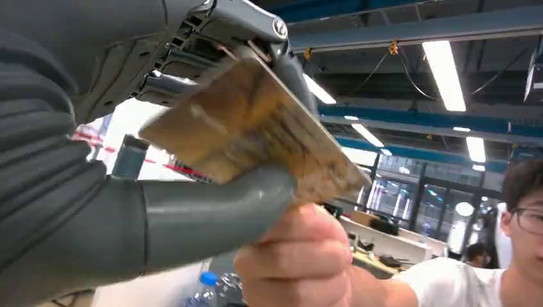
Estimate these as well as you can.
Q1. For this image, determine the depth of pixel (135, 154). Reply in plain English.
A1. Looking through the camera, pixel (135, 154) is about 785 millimeters away.

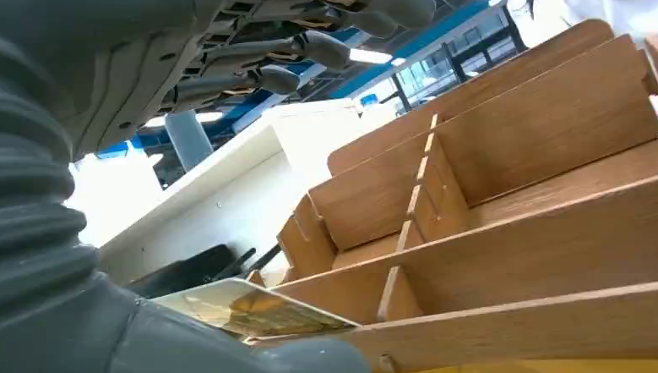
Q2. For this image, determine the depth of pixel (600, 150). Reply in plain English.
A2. Looking through the camera, pixel (600, 150) is about 162 millimeters away.

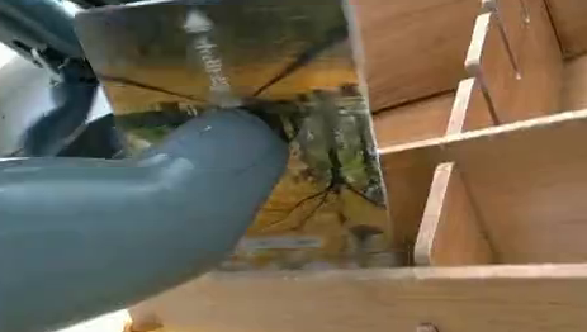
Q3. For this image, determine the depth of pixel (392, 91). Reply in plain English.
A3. Looking through the camera, pixel (392, 91) is about 203 millimeters away.

